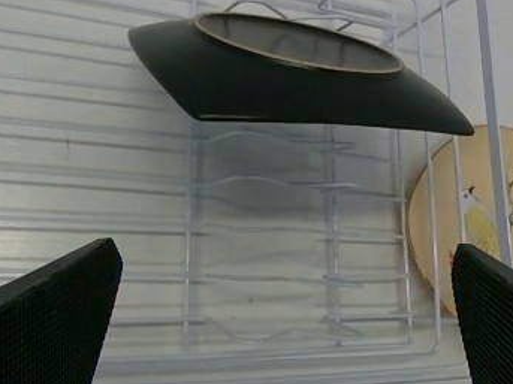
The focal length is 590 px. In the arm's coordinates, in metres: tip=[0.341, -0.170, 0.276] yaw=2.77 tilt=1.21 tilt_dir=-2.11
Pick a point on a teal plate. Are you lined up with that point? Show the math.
Teal plate: at (293, 88)
Going straight down, the gripper lands at: (131, 313)
Error right in the image ~ 0.043 m
Error up in the image ~ 0.098 m
Image right, in the arm's axes = (cos(yaw), sin(yaw)) = (cos(2.77), sin(2.77)) = (-0.932, 0.363)
Image up, in the arm's axes = (-sin(yaw), cos(yaw)) = (-0.363, -0.932)
Move = error right * image right + error up * image up = 0.043 * (-0.932, 0.363) + 0.098 * (-0.363, -0.932) = (-0.076, -0.076) m
Goal = tip + move = (0.341, -0.170) + (-0.076, -0.076) = (0.265, -0.246) m
Distance to move = sqrt((-0.076)**2 + (-0.076)**2) = 0.107 m
Lined up (within 0.02 m)? 0.107 >= 0.02, so no
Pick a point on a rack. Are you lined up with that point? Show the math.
Rack: at (9, 59)
Going straight down, the gripper lands at: (131, 313)
Error right in the image ~ -0.094 m
Error up in the image ~ 0.159 m
Image right, in the arm's axes = (cos(yaw), sin(yaw)) = (cos(2.77), sin(2.77)) = (-0.932, 0.363)
Image up, in the arm's axes = (-sin(yaw), cos(yaw)) = (-0.363, -0.932)
Move = error right * image right + error up * image up = -0.094 * (-0.932, 0.363) + 0.159 * (-0.363, -0.932) = (0.030, -0.182) m
Goal = tip + move = (0.341, -0.170) + (0.030, -0.182) = (0.371, -0.352) m
Distance to move = sqrt(0.030**2 + (-0.182)**2) = 0.184 m
Lined up (within 0.02 m)? 0.184 >= 0.02, so no
